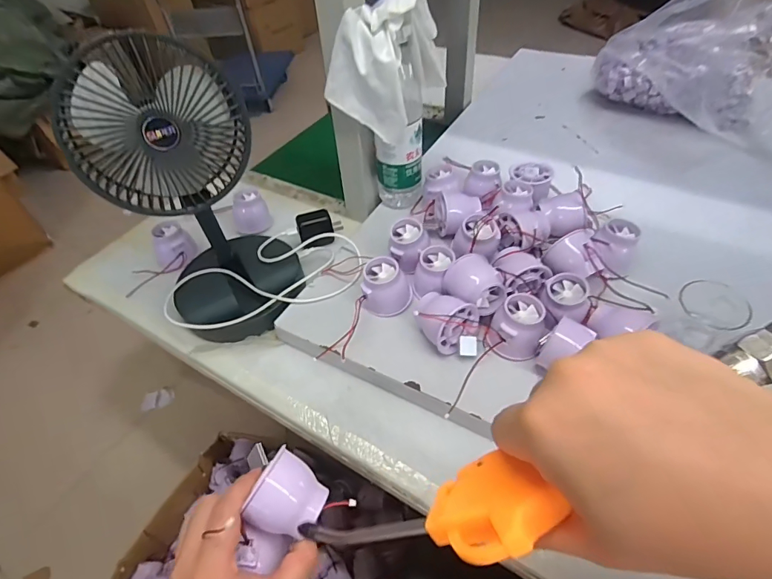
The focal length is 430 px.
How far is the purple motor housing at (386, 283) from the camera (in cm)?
49.9
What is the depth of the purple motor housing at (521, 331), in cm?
44.7
